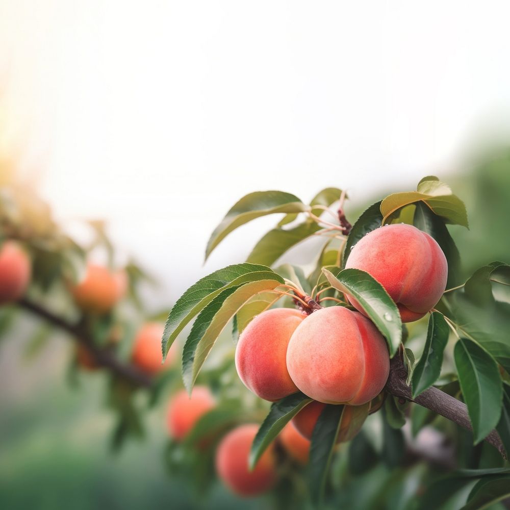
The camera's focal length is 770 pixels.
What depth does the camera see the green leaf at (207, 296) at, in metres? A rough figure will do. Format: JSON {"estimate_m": 0.53}
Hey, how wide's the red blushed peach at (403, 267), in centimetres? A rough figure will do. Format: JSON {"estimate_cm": 7}
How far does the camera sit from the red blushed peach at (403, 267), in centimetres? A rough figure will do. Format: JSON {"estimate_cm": 51}
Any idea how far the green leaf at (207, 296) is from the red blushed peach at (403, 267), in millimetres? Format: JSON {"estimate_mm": 134}
